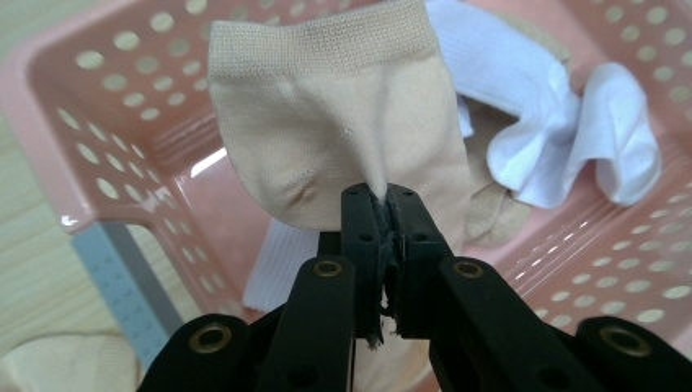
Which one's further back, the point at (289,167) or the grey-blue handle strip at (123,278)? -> The point at (289,167)
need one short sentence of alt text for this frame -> A black gripper pinches a piece of laundry above a plastic basket.
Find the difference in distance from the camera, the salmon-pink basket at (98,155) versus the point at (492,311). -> 2.8 in
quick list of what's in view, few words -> Black gripper, beige and white socks, pink basket
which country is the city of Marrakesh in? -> Marrakesh is in Morocco.
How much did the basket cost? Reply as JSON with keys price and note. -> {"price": null, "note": "can't tell the price from a photo"}
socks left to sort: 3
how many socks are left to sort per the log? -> There are 3 socks left to sort.
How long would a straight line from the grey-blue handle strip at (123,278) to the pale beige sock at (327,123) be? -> 3.1 in
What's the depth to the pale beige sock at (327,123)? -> 4.5 in
